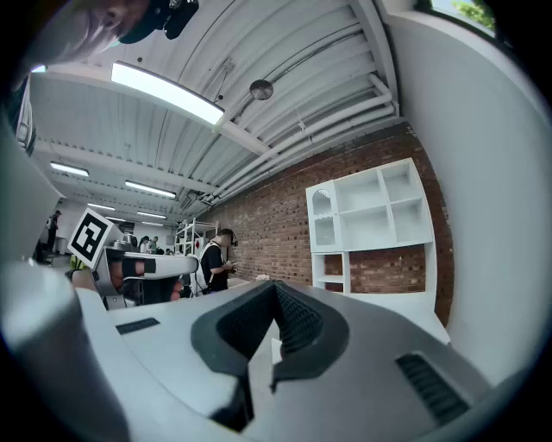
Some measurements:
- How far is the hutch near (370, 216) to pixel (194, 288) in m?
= 1.91
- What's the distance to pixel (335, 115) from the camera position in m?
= 1.02
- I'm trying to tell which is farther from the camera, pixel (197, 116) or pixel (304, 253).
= pixel (304, 253)
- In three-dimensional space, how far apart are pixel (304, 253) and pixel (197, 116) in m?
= 1.90
